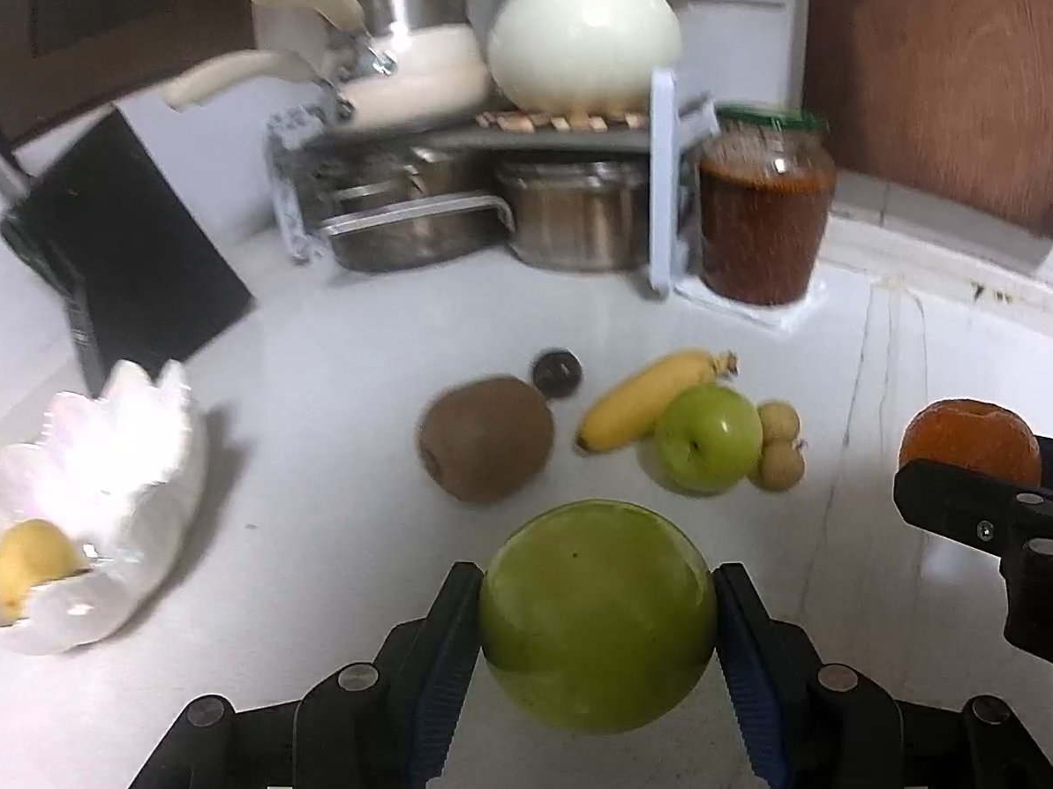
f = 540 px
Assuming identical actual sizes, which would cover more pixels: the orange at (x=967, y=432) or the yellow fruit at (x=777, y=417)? The orange.
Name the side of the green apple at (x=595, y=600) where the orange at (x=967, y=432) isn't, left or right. Left.
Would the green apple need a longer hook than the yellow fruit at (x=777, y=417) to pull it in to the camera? No.
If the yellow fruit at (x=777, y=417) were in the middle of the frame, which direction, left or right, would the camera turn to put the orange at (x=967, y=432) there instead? Right.
